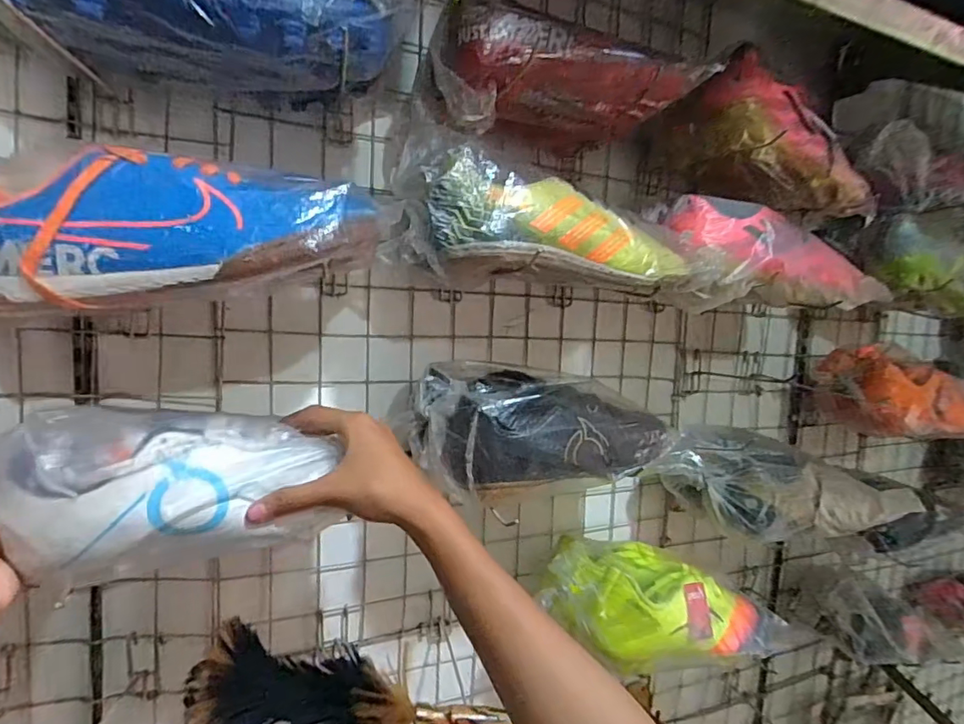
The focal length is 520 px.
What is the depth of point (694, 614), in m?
0.559
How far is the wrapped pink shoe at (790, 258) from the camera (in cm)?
57.9
